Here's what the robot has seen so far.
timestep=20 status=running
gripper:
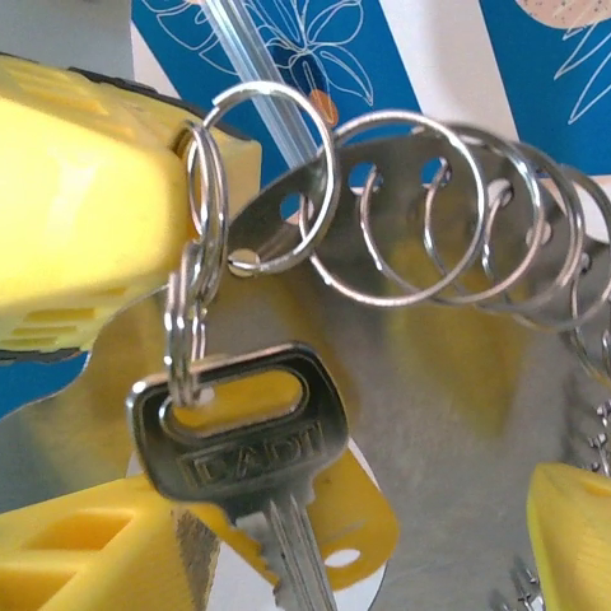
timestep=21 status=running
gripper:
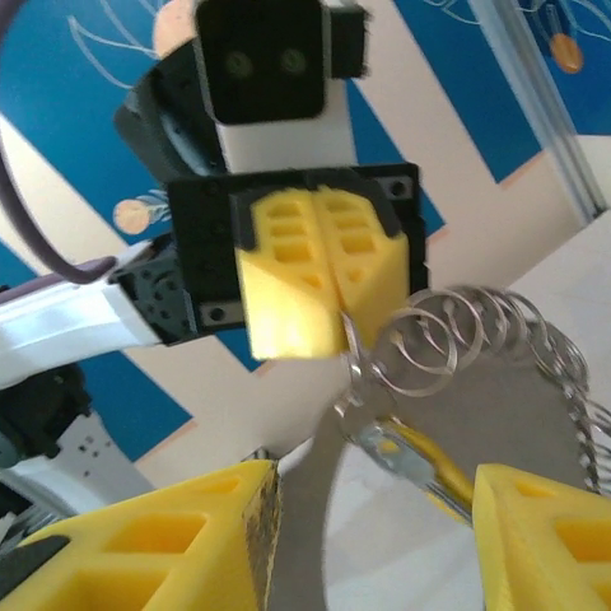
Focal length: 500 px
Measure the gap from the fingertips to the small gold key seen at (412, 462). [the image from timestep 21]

1.9 in

